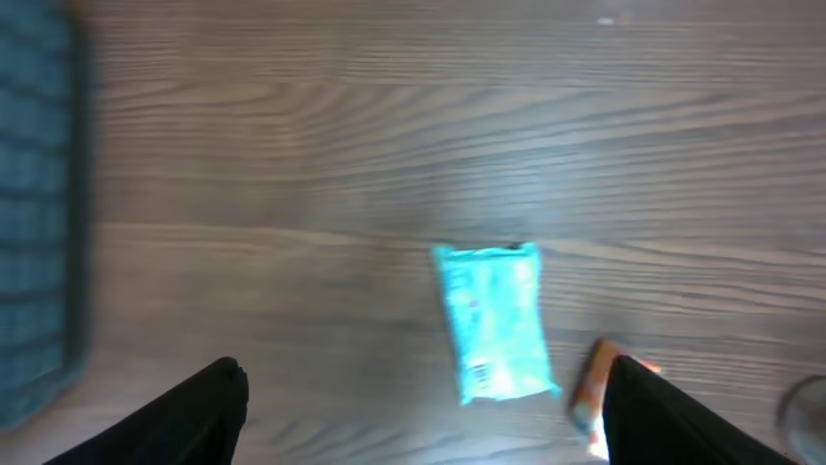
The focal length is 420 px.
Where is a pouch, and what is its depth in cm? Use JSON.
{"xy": [497, 323], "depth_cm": 31.5}
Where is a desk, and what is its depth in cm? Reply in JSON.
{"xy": [387, 129], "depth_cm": 34.9}
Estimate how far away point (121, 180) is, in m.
0.37
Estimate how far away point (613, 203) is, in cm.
33.4
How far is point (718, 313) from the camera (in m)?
0.33
